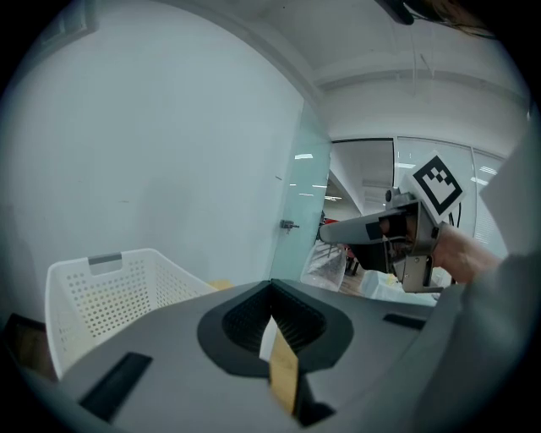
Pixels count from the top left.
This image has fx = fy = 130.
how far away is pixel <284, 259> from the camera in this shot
Roughly 1.273 m.
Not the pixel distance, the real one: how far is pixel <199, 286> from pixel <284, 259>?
Roughly 1.126 m.
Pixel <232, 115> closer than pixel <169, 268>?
No.
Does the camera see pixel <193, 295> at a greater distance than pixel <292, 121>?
No.
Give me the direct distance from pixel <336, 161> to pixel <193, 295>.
Roughly 2.983 m.
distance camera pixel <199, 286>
Roughly 0.224 m.
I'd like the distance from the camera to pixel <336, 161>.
Roughly 2.392 m.
